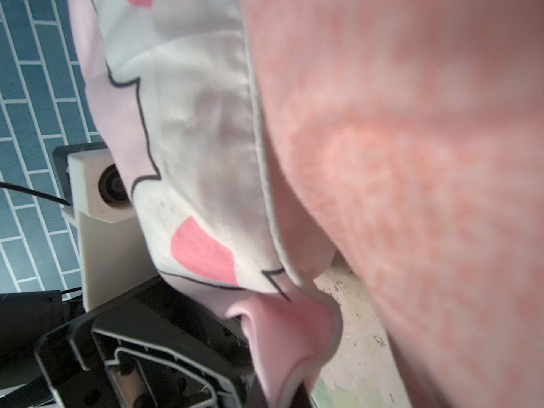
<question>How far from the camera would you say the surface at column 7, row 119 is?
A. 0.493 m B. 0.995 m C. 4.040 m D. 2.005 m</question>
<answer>A</answer>
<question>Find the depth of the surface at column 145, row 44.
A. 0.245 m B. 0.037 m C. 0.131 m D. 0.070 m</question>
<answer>D</answer>
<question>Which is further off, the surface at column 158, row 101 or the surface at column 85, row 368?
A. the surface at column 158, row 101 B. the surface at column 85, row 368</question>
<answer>B</answer>
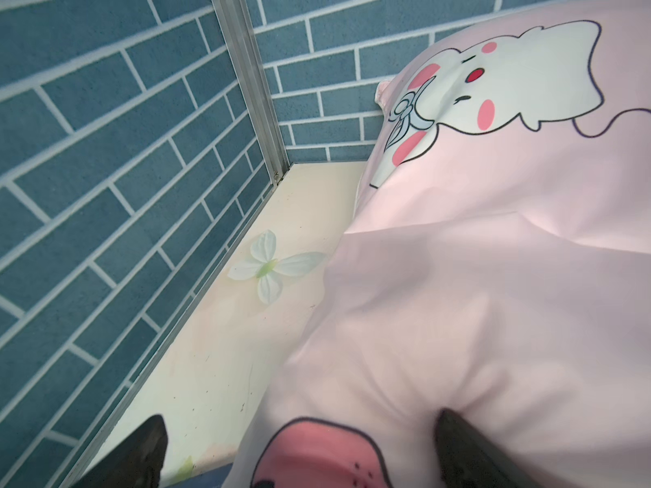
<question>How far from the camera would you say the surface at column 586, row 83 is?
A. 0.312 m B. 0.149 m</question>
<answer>B</answer>
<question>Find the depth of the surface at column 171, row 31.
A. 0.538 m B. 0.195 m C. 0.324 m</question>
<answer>C</answer>
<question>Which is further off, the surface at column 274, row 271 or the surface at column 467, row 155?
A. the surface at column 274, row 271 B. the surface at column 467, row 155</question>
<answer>A</answer>
